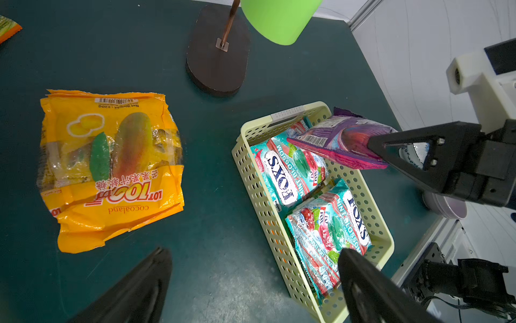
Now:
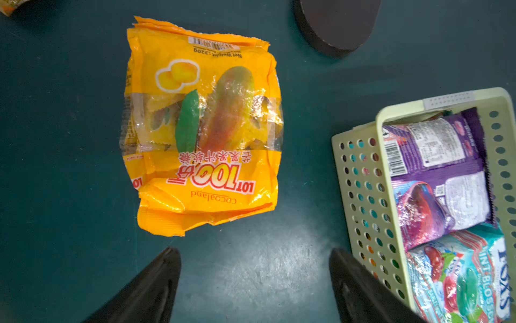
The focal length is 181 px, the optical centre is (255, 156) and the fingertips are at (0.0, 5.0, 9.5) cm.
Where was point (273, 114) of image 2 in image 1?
[171, 140]
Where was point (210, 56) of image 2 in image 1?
[112, 108]
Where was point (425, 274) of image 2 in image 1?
[303, 227]
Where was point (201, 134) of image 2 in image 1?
[113, 164]
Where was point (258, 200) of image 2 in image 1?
[167, 203]
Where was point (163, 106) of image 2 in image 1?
[76, 148]
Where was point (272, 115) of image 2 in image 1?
[171, 141]
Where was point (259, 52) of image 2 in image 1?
[153, 101]
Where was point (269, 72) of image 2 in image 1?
[163, 113]
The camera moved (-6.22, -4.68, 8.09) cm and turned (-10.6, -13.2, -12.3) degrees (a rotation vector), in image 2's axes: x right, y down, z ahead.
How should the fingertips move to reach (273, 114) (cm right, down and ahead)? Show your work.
Same point in image 1: (171, 140)
Lens distortion: small
Without the rotation = (171, 140) rotated by (10.6, 13.2, 12.3) degrees = (224, 95)
Shift in x = 224 - 273 = -49 px
Pixels from centre = 224 - 255 = -31 px
Depth = (focal length * move right - pixels from centre * move ahead) / shift = (181 * (-6.22) - (-31) * 8.09) / (-49) = (-1125.82 - (-250.79)) / (-49) = -875.03 / (-49) = 17.9 cm
Right of the camera ≈ 1.8 cm
Down from the camera ≈ -3.9 cm
From the fingertips = (right, down, depth) - fingertips = (1.8, -3.9, 17.9) - (0.0, 5.0, 9.5) = (1.8, -8.9, 8.4) cm
Is that point where the fingertips would close? no
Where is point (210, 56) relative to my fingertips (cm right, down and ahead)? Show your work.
Same point in image 1: (112, 108)
Lens distortion: small
Without the rotation = (112, 108) rotated by (10.6, 13.2, 12.3) degrees = (177, 55)
Shift in x = 177 - 210 = -33 px
Pixels from centre = 177 - 255 = -78 px
Depth = (focal length * move right - pixels from centre * move ahead) / shift = (181 * (-6.22) - (-78) * 8.09) / (-33) = (-1125.82 - (-631.02)) / (-33) = -494.8 / (-33) = 15.0 cm
Right of the camera ≈ -3.7 cm
Down from the camera ≈ -7.7 cm
From the fingertips = (right, down, depth) - fingertips = (-3.7, -7.7, 15.0) - (0.0, 5.0, 9.5) = (-3.7, -12.7, 5.5) cm
Is that point where the fingertips would close? no
